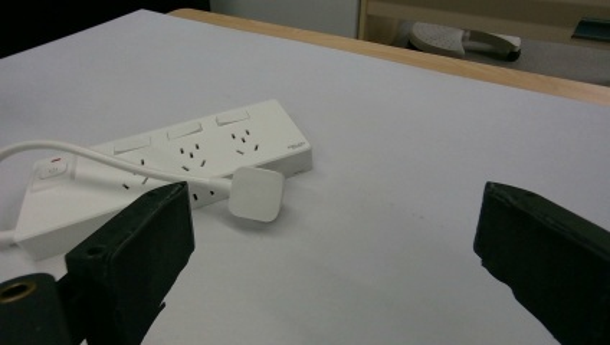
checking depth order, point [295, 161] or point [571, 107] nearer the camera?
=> point [295, 161]
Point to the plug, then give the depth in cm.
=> [255, 194], 21.6 centimeters
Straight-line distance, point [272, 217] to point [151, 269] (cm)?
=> approximately 14.8 centimeters
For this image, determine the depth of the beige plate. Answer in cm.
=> I can't answer that: there isn't a beige plate in the photo.
